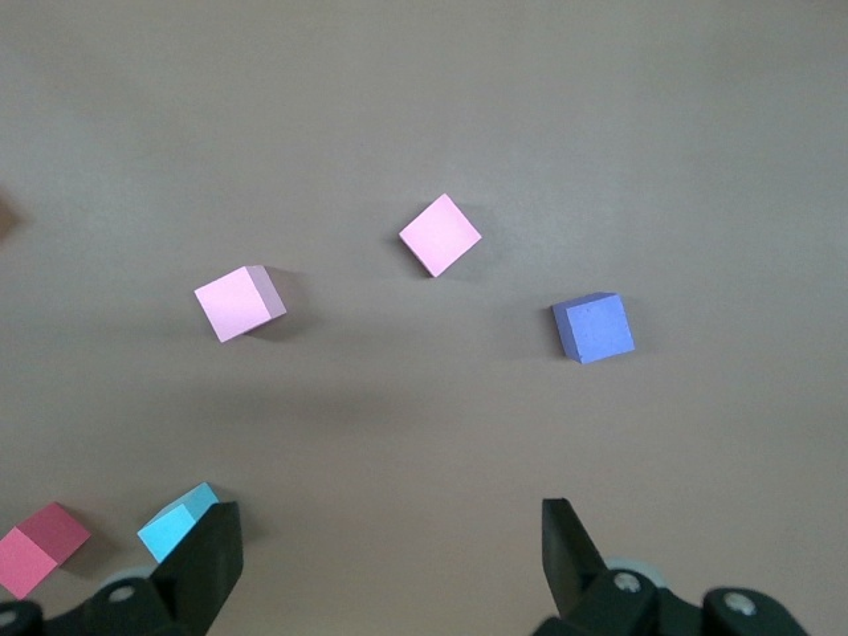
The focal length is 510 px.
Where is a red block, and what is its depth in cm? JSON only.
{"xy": [40, 543], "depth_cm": 54.8}
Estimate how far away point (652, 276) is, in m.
0.578
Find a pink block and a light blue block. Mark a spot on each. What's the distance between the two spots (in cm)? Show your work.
Pink block: pixel (440, 235), depth ~ 51.7 cm
Light blue block: pixel (163, 533), depth ~ 54.3 cm
Offset in the image plane ~ 43.0 cm
Depth offset = 54.3 - 51.7 = 2.6 cm
Distance = sqrt(offset in the image plane**2 + depth offset**2) = sqrt(43.0**2 + 2.6**2) = 43.1 cm
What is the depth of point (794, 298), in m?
0.581
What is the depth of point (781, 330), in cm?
58.5
